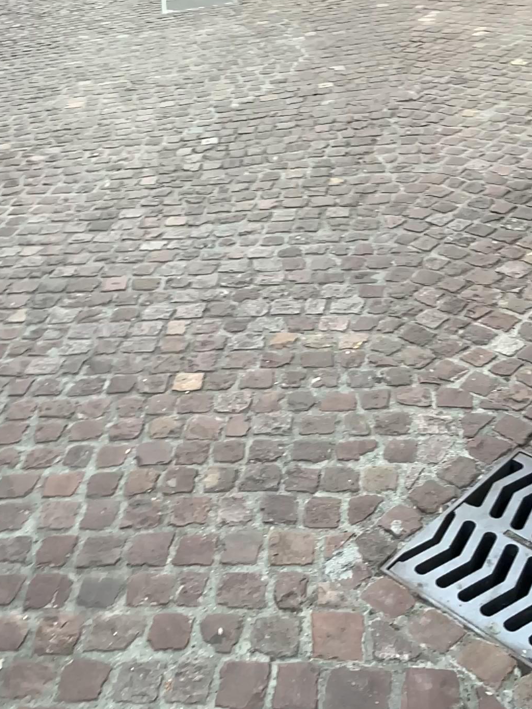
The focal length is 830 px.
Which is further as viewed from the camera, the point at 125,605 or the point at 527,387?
the point at 527,387

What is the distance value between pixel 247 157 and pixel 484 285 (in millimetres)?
1722

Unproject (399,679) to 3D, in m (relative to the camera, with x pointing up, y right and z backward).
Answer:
(-0.61, 0.25, -1.57)

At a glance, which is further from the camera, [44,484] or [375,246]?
[375,246]

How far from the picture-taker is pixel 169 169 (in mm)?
4081

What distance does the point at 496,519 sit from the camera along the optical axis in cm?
193

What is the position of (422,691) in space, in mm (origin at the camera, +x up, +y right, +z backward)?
(-617, 287, -1542)

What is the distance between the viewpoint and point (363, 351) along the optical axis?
8.30 feet

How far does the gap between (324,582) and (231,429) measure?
0.60 m

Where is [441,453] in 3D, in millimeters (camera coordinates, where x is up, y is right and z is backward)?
(-254, 452, -2127)

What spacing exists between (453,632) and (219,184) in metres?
2.61

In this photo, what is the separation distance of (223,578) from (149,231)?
6.43 feet

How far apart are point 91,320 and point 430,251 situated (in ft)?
4.08

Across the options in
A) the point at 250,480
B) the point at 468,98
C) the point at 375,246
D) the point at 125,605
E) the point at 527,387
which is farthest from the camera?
the point at 468,98

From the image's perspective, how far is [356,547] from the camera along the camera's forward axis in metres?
1.89

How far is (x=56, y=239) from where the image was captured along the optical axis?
3547 millimetres

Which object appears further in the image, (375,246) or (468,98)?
(468,98)

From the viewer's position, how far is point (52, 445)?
92.0 inches

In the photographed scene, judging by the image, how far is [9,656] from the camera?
5.70 ft

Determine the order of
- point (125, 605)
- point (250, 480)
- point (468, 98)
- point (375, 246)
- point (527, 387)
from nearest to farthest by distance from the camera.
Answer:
point (125, 605) < point (250, 480) < point (527, 387) < point (375, 246) < point (468, 98)

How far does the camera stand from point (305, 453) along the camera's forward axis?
217 cm

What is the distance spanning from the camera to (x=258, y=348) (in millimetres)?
2616

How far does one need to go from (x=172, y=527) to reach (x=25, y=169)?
295 cm
